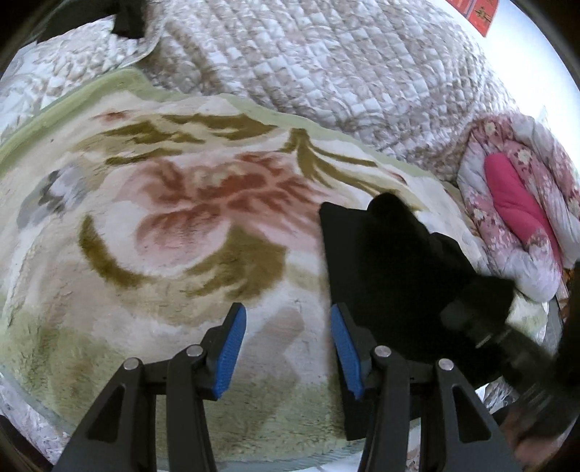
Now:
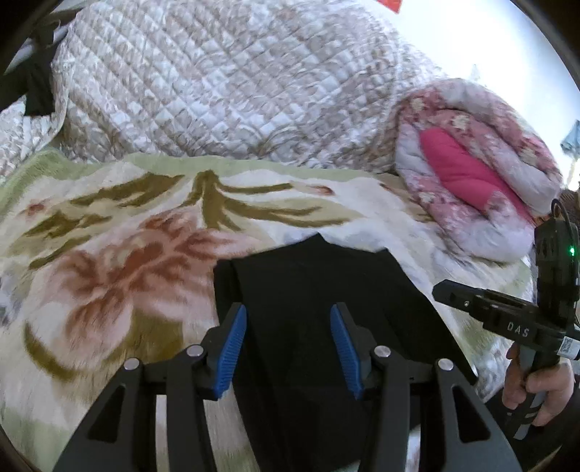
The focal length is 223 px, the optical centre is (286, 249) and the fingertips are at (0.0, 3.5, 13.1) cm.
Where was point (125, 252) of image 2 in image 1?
[220, 175]
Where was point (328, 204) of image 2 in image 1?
[405, 190]
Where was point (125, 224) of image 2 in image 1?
[218, 151]
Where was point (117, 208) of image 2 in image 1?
[211, 135]
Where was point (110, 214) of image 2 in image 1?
[203, 138]
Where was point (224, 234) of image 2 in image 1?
[318, 186]
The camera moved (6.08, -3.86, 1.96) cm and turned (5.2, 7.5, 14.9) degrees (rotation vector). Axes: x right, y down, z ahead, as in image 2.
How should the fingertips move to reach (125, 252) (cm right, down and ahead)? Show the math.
In image 1: (220, 175)
Lens distortion: too large to triangulate
Depth ≈ 19.6 cm
Right of the camera ≈ -17.5 cm
Down from the camera ≈ 0.4 cm
Offset = (right, down, depth) - fingertips = (-17.5, 0.4, 19.6) - (0.0, 3.5, 13.1) = (-17.5, -3.1, 6.5) cm
Between the fingers? no
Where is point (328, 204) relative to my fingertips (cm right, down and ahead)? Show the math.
In image 1: (405, 190)
Lens distortion: too large to triangulate
Depth ≈ 33.2 cm
Right of the camera ≈ 6.4 cm
Down from the camera ≈ -6.9 cm
Offset = (right, down, depth) - fingertips = (6.4, -6.9, 33.2) - (0.0, 3.5, 13.1) = (6.4, -10.4, 20.1) cm
Between the fingers? no
